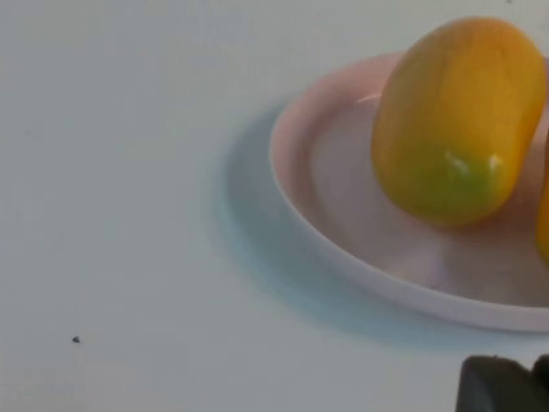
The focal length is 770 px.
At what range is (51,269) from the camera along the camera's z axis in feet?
1.013

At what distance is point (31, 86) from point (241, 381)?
23.4 centimetres

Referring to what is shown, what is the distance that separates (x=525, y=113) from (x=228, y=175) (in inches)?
5.15

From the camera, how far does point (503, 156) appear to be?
28.5 cm

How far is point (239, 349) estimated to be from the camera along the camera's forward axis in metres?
0.279

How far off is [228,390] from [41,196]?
13.9 centimetres

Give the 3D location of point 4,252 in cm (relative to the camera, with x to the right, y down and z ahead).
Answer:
(-11.2, 1.9, 31.5)

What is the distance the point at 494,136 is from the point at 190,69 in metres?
0.205

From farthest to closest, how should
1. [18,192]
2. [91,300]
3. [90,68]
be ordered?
[90,68] > [18,192] > [91,300]

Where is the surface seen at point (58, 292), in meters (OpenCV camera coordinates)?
(-0.085, 0.034, 0.298)

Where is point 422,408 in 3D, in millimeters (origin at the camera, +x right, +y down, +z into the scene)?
(50, 68, 262)

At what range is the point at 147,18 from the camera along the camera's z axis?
0.490m

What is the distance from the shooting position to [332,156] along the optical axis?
1.215ft

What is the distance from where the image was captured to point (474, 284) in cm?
30.7

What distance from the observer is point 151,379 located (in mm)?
266

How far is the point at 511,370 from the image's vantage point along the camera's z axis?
106mm

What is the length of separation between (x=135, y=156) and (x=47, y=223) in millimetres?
60

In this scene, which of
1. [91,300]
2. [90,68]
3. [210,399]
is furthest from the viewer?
[90,68]

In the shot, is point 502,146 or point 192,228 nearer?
point 502,146

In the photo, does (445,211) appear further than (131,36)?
No

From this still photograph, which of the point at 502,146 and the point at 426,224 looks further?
the point at 426,224

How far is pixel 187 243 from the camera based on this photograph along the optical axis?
324 millimetres

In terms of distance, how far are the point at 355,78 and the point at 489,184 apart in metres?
0.129
